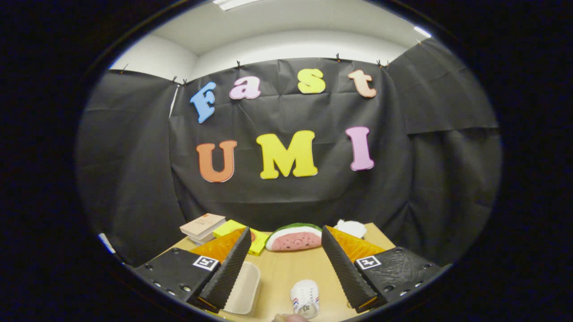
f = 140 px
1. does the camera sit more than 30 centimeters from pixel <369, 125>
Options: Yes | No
Yes
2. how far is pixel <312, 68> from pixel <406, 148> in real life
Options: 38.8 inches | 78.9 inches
38.8 inches
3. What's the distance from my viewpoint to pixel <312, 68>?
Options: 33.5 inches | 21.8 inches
33.5 inches
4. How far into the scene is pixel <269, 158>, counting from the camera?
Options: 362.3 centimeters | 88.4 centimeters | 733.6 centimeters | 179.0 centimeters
88.4 centimeters
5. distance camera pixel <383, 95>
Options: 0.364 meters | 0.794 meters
0.794 meters
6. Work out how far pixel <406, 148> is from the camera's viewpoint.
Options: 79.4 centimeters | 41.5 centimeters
79.4 centimeters
